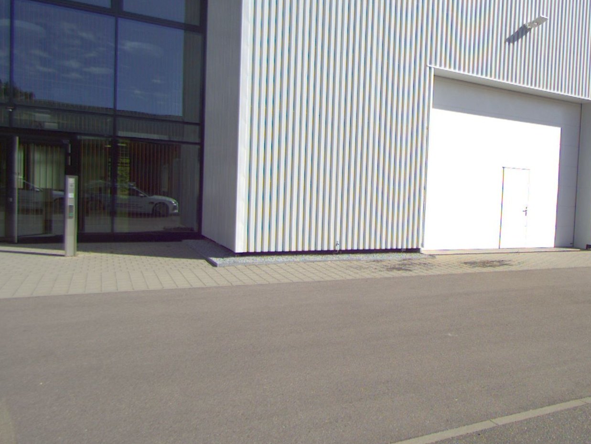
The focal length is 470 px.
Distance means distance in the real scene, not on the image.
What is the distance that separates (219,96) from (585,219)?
37.3 ft

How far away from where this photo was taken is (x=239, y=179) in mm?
9507

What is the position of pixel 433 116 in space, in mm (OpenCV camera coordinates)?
(3596, -2663, 11907)

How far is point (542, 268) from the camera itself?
9.54 meters

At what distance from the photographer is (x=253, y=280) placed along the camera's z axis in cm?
753

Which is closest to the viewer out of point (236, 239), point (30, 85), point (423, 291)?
point (423, 291)

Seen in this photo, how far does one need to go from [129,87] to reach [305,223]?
19.0 feet

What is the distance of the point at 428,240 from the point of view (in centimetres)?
1217

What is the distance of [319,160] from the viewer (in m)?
10.1

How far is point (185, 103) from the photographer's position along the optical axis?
1548cm

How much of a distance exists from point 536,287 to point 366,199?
4216mm

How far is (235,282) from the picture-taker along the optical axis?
7.43 meters

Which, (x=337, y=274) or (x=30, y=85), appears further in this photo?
(x=30, y=85)

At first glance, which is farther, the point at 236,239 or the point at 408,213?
the point at 408,213

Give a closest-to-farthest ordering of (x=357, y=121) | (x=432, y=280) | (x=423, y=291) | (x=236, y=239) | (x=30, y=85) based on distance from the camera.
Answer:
(x=423, y=291) < (x=432, y=280) < (x=236, y=239) < (x=357, y=121) < (x=30, y=85)

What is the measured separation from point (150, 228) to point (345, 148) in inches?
222

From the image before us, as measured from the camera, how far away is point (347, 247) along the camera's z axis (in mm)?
10571

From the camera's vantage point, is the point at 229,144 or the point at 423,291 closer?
the point at 423,291

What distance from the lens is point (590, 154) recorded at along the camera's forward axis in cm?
1346

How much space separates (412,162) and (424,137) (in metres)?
0.68

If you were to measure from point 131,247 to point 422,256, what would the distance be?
6.43 meters

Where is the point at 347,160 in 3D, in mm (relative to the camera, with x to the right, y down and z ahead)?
(1170, -1305, 10394)

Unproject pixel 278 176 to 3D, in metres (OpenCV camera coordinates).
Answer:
(-0.33, -0.90, 9.77)
